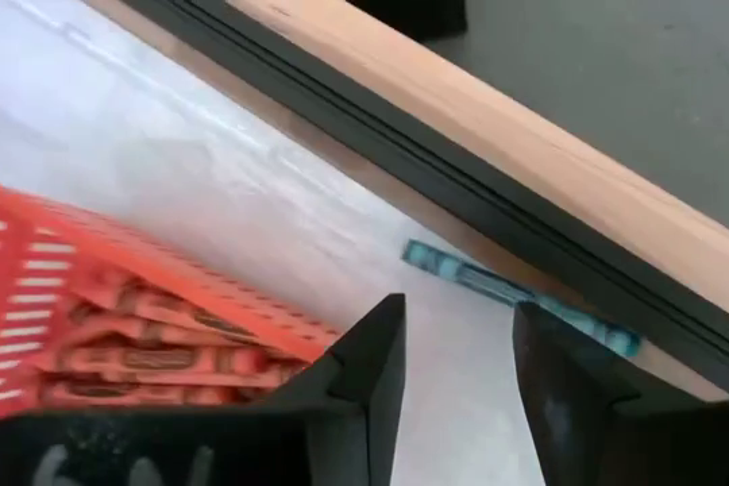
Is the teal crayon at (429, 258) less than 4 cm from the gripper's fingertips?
no

